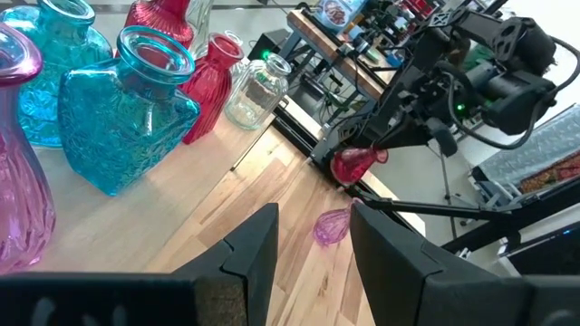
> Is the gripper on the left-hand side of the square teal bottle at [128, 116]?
No
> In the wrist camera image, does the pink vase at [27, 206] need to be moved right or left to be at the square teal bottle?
Right
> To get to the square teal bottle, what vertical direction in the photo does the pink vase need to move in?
Up
